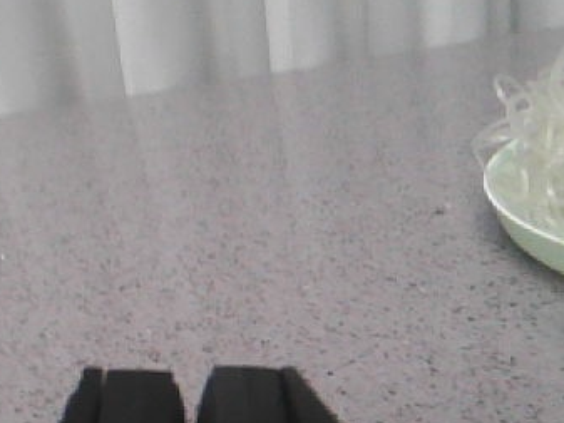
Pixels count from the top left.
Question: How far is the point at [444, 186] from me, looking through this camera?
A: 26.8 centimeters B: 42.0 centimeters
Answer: B: 42.0 centimeters

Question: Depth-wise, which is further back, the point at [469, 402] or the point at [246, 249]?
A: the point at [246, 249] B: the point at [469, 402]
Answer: A: the point at [246, 249]

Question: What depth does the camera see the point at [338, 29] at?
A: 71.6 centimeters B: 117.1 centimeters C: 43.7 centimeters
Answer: A: 71.6 centimeters

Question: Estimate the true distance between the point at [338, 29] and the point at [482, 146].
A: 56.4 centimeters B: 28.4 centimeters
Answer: B: 28.4 centimeters

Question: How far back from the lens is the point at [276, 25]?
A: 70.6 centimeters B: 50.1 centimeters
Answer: A: 70.6 centimeters

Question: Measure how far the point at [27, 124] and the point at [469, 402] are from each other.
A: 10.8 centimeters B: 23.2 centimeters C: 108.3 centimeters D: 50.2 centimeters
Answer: D: 50.2 centimeters

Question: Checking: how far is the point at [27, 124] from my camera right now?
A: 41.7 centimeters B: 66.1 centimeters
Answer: B: 66.1 centimeters

